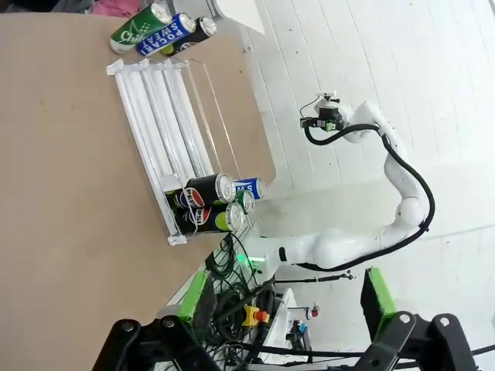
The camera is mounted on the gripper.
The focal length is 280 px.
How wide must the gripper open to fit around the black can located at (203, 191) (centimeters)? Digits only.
5.2

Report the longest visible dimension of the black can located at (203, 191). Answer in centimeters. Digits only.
13.6

